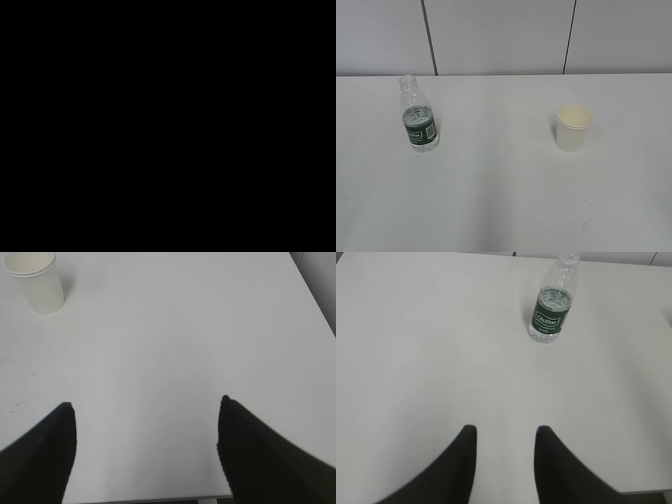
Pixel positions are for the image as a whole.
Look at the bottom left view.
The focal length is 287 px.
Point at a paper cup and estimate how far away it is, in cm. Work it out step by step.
Location: (34, 278)
Opposite edges: (21, 288), (55, 265)
Apparent size = √((55 - 21)² + (288 - 265)²) = 41 px
Real size ≈ 5.9 cm
Depth = focal length · real size / apparent size = 287 · 5.9 / 41 = 41.3 cm
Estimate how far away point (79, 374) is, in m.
0.397
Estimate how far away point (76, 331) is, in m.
0.442
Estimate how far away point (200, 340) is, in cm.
42.6
